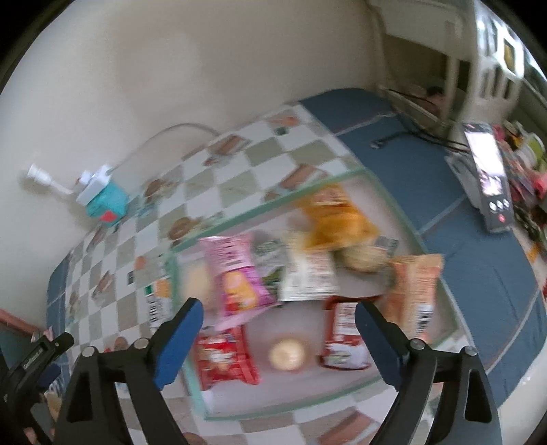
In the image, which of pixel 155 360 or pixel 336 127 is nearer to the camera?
pixel 155 360

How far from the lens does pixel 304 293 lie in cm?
19.4

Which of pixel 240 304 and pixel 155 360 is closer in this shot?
pixel 155 360

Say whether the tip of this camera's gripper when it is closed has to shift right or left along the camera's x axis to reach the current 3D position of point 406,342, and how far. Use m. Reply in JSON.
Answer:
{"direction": "right", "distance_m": 0.052}

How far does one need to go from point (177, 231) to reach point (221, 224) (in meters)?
0.110

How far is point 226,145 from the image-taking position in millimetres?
389

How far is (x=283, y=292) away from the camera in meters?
0.188

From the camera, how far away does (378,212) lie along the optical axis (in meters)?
0.247

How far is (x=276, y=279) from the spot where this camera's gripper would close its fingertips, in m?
0.088

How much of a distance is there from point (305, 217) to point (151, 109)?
14.84 inches

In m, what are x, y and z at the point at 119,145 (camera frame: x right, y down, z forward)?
(-0.345, -0.210, 0.326)

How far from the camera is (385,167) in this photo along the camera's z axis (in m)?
0.278

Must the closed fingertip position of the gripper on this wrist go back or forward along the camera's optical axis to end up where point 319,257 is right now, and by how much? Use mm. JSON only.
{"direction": "forward", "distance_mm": 78}

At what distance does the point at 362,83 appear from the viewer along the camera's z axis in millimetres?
404

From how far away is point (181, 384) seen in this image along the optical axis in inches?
8.37

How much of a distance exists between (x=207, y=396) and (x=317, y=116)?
1.648 feet

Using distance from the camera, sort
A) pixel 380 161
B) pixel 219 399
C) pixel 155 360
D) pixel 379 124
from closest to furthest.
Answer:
pixel 155 360 → pixel 219 399 → pixel 380 161 → pixel 379 124

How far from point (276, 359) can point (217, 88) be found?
46.8cm

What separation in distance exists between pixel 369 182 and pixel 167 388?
40.0 cm

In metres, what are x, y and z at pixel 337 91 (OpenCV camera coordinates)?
(0.147, -0.370, 0.407)

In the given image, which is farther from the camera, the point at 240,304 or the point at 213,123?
the point at 213,123

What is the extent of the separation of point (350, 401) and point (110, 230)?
0.582m

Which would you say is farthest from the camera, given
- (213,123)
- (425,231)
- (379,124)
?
(213,123)

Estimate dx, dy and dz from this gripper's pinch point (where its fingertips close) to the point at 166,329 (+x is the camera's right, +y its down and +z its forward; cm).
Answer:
(-5.1, 0.3, -5.0)

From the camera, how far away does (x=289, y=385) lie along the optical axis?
7.40 inches

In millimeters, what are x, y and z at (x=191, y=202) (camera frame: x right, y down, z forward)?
(-152, -69, 346)

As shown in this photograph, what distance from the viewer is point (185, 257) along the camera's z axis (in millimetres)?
281
